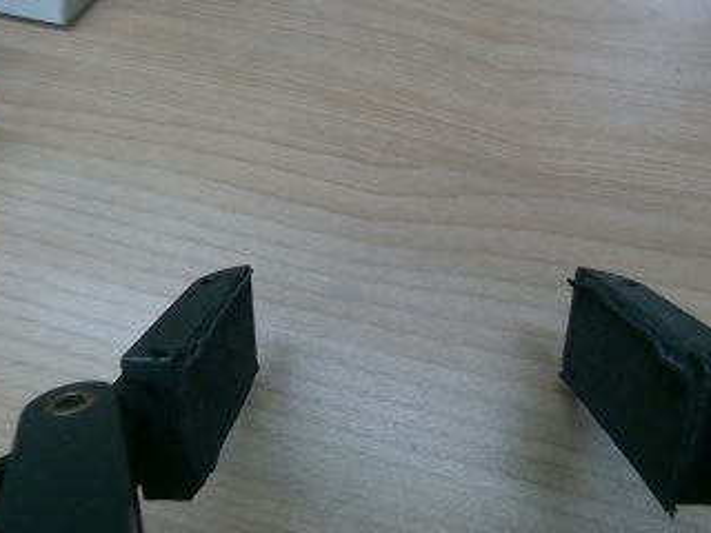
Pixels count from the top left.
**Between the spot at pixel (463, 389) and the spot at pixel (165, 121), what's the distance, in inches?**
~4.6 inches

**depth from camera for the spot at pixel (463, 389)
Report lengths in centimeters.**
~10.8 centimeters

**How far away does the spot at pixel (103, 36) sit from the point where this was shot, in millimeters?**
~170 millimeters

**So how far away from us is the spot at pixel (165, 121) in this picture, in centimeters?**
~15.0 centimeters

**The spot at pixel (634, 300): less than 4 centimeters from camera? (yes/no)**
no

